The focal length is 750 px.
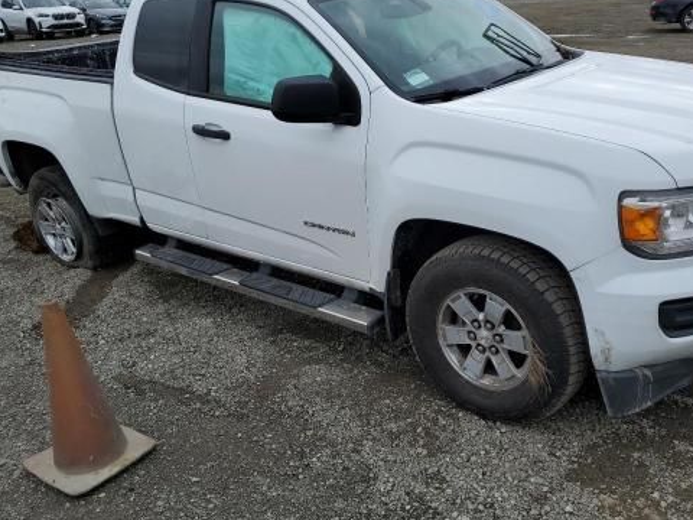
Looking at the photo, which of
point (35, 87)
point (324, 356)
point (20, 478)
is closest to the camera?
point (20, 478)

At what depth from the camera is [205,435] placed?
11.4 ft

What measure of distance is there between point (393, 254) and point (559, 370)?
2.91 ft

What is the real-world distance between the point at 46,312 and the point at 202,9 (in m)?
1.84

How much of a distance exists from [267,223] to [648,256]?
192 centimetres

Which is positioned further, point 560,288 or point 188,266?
point 188,266

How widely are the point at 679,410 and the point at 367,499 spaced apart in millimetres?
1455

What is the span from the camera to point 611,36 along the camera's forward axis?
59.2 feet

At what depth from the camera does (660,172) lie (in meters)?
2.55

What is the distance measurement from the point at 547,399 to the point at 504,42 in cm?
186

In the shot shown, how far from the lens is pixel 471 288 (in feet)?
10.1

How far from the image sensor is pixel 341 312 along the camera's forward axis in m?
3.64

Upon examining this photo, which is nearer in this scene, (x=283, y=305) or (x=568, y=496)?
(x=568, y=496)

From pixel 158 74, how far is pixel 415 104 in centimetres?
172

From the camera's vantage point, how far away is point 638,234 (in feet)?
8.55

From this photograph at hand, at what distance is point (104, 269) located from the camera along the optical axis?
5.53 m

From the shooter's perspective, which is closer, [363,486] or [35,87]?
[363,486]

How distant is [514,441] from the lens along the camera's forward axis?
126 inches

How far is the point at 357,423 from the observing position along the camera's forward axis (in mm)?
3447

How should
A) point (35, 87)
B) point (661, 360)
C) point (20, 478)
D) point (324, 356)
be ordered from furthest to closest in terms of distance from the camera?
point (35, 87) → point (324, 356) → point (20, 478) → point (661, 360)

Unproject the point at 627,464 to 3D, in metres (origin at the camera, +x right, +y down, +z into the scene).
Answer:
(1.13, 0.82, 3.00)

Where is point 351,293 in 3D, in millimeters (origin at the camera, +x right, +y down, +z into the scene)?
(27, 170, 3790)

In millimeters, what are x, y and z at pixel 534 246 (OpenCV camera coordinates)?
(745, -54, 2940)
